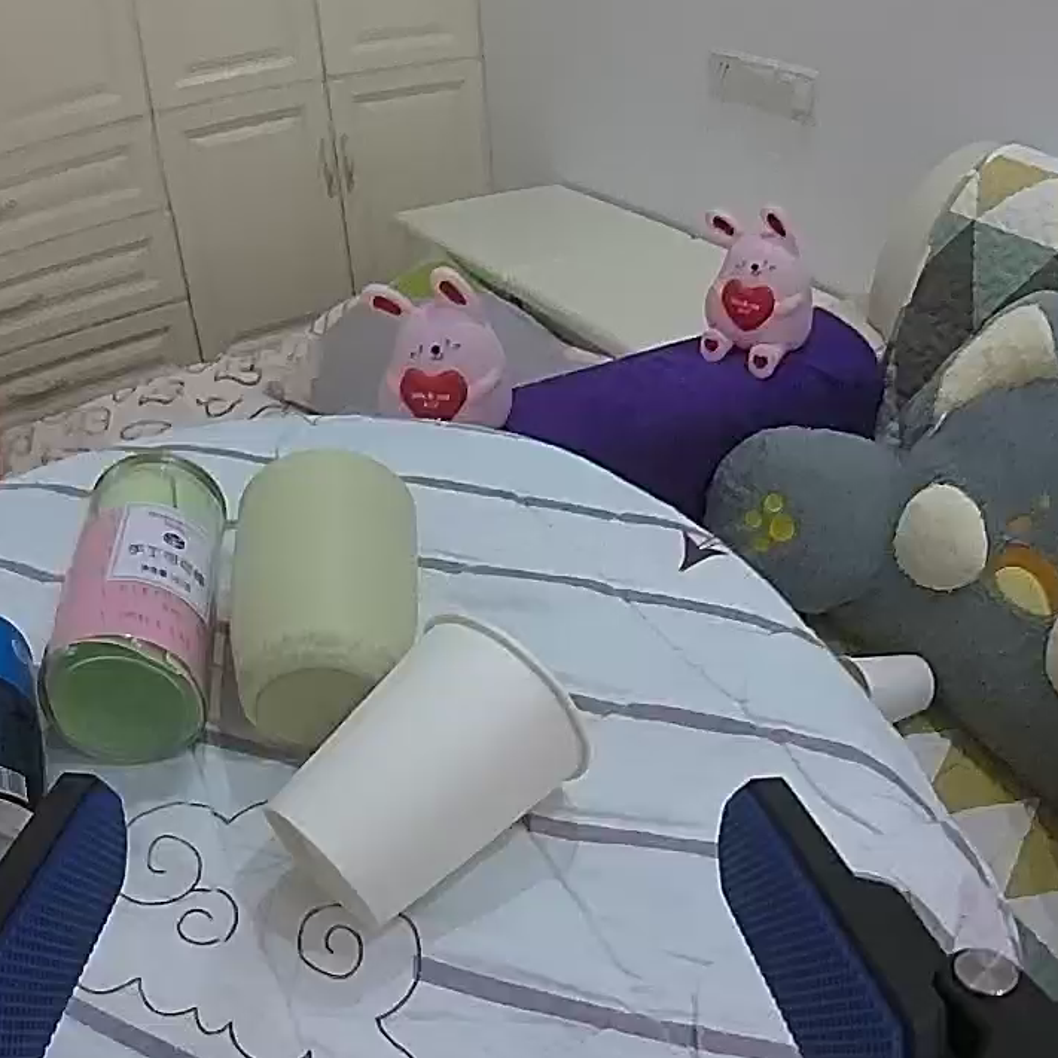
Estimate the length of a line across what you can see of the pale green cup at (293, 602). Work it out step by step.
Actual size ≈ 7.4 cm
Opposite edges: (225, 602), (418, 602)
Size in pixels = 418 - 225 = 193 px
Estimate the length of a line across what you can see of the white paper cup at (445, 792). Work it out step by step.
Actual size ≈ 6.0 cm
Opposite edges: (362, 701), (492, 844)
Size in pixels = √((492 - 362)² + (844 - 701)²) = 193 px
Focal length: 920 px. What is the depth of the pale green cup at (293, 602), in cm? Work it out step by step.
Distance = focal length · actual size / size in pixels = 920 · 7.4 / 193 = 35.3 cm
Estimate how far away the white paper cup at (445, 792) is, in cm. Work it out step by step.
Distance = focal length · actual size / size in pixels = 920 · 6.0 / 193 = 28.6 cm
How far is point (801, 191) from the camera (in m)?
1.246
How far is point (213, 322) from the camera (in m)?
2.043
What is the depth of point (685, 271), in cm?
138.7
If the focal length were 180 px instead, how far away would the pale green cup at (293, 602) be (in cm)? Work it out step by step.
Distance = focal length · actual size / size in pixels = 180 · 7.4 / 193 = 6.9 cm
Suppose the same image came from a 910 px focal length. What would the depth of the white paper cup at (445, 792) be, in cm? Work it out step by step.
Distance = focal length · actual size / size in pixels = 910 · 6.0 / 193 = 28.3 cm
